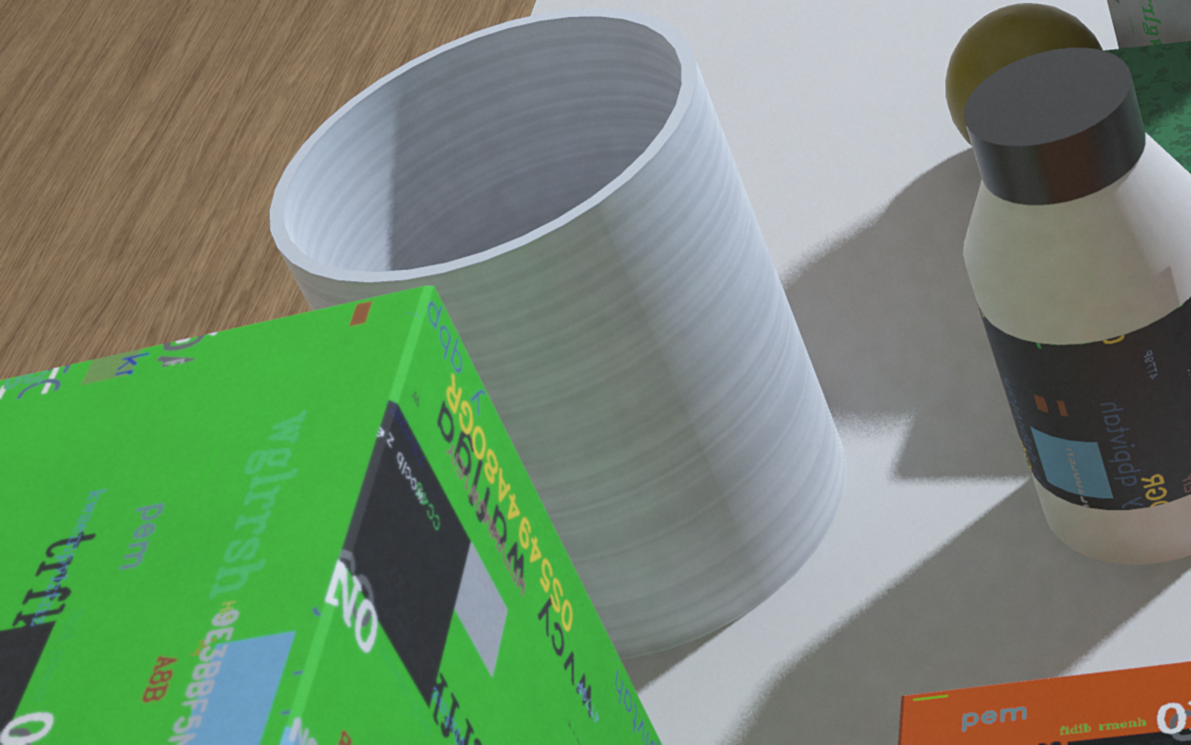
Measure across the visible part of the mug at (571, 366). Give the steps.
Physical span ≈ 13.8 cm
Opposite edges: (443, 45), (682, 644)
Span in pixels = √((682 − 443)² + (644 − 45)²) = 645 px
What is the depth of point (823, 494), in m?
0.462
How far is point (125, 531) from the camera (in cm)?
23.5
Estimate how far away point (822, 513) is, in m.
0.462
